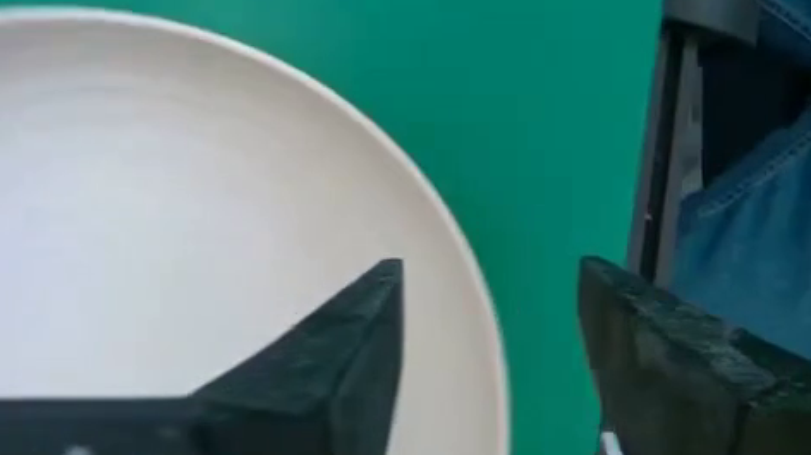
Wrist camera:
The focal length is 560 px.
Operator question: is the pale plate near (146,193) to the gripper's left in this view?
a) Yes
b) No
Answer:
a)
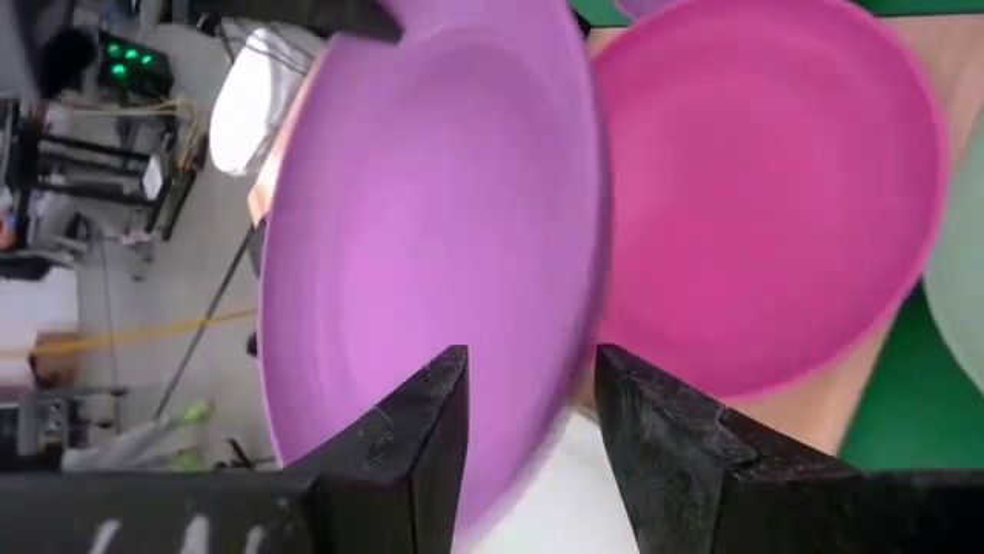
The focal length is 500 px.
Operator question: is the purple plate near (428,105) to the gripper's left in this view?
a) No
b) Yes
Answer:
b)
